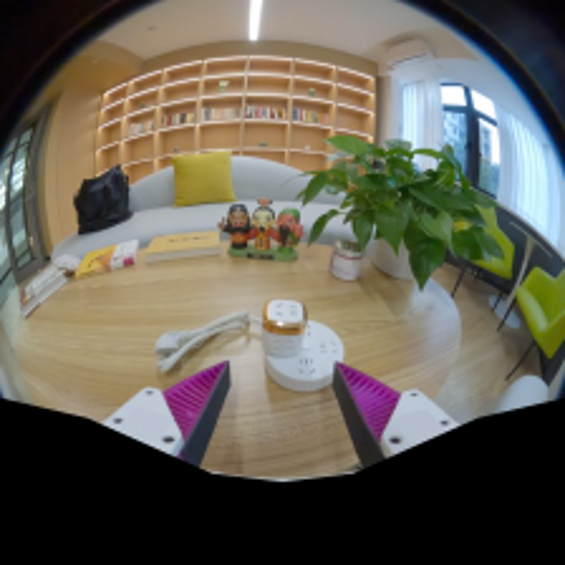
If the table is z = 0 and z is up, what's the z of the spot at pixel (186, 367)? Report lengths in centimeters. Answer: 0.0 cm
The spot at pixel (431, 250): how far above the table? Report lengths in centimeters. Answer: 13.8 cm
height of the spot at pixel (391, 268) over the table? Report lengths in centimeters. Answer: 2.5 cm
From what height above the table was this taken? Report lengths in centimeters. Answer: 23.4 cm
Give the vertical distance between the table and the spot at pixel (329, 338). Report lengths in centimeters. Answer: 3.0 cm
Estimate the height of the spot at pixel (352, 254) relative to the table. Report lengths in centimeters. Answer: 6.1 cm
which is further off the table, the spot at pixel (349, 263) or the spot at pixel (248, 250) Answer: the spot at pixel (349, 263)
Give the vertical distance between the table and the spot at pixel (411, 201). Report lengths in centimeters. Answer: 20.2 cm
